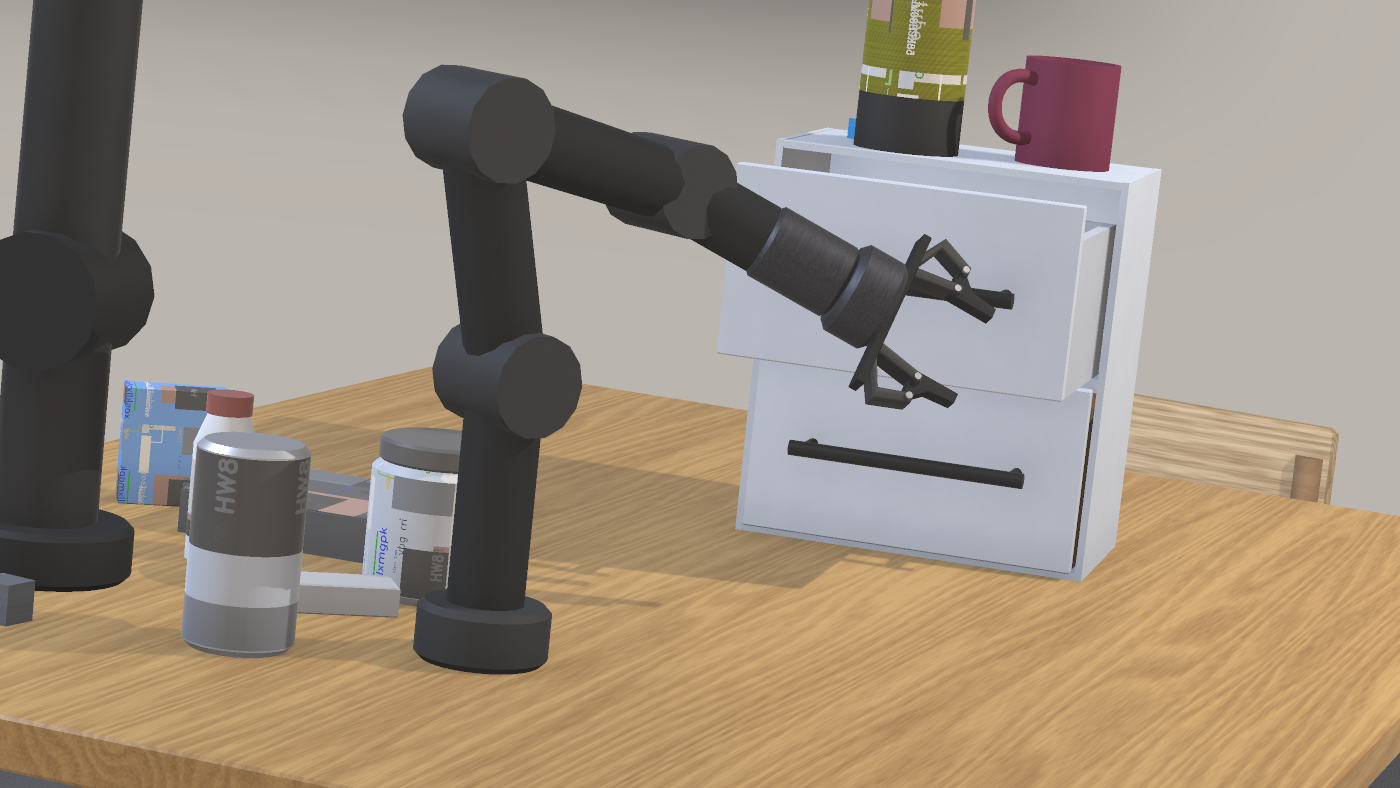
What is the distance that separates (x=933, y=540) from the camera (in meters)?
2.63

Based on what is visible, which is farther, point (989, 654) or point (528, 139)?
point (989, 654)

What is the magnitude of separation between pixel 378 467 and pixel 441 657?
0.20m

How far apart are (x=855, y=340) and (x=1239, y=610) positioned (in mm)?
393

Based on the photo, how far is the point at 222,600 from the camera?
2121 millimetres

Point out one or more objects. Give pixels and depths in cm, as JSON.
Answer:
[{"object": "can", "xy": [245, 544], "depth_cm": 211.6}, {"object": "mug", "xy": [1061, 112], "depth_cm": 263.4}]

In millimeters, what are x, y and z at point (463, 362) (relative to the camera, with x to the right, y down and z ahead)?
(-138, -18, 2147)

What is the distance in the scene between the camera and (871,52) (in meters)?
2.64

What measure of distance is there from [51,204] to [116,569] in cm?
22.9

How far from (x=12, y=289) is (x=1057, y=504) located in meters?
0.78

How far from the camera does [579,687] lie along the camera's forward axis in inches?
84.43

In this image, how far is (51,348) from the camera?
2.23 metres

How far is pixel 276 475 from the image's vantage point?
2.11 meters

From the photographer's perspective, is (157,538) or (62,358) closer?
(62,358)

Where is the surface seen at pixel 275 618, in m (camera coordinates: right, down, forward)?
(-0.245, 0.130, 2.132)

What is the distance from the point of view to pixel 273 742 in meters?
1.95

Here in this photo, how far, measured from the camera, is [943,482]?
2624mm

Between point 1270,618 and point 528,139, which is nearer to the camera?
point 528,139
